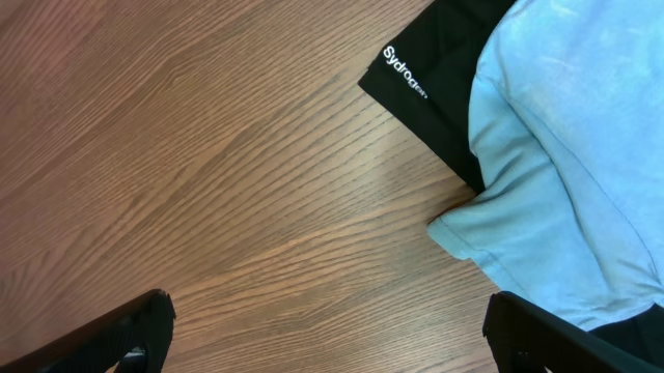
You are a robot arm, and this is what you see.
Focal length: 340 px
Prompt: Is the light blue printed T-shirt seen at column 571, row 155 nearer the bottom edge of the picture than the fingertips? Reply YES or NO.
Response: NO.

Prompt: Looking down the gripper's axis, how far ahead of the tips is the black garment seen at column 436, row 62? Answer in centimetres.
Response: The black garment seen at column 436, row 62 is 20.7 centimetres ahead.

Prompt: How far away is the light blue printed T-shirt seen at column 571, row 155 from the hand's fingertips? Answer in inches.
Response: approx 9.0 inches

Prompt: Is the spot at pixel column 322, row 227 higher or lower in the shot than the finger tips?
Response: In the shot, the spot at pixel column 322, row 227 appears higher than the finger tips.

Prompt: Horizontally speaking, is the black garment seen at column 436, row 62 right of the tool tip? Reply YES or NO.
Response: YES

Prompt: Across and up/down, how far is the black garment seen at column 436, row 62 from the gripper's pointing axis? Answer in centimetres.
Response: It's 8.2 centimetres right and 4.9 centimetres up.

